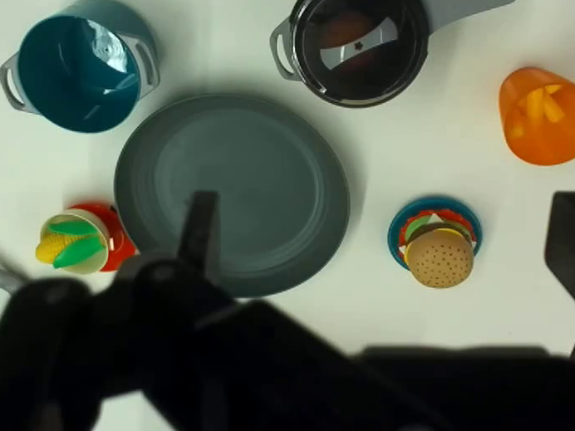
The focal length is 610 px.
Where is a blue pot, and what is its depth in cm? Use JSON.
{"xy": [81, 68], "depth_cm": 63.4}
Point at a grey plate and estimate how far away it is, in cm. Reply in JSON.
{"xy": [225, 143], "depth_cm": 64.7}
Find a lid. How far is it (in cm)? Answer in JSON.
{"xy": [358, 18], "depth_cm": 49.7}
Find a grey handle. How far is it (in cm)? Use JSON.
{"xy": [454, 4], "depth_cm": 54.3}
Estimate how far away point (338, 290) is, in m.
0.724
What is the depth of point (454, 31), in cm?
57.8
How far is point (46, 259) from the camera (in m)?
0.648
